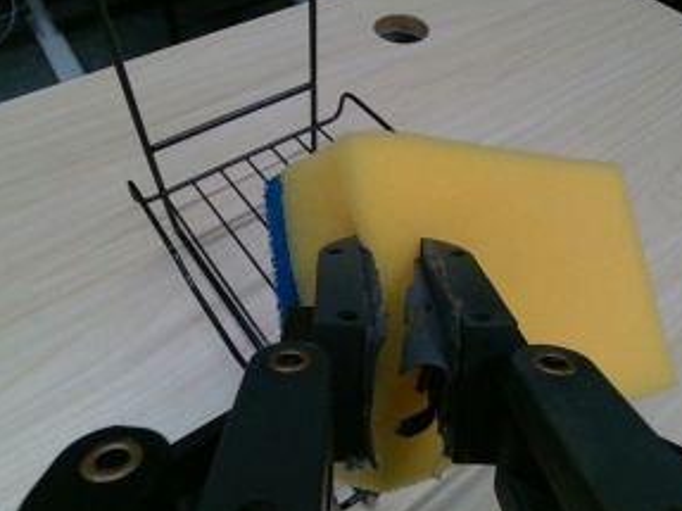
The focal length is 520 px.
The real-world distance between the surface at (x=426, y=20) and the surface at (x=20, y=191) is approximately 0.359 meters.
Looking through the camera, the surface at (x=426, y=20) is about 0.467 meters away.
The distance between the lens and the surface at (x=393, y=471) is 0.098 meters.
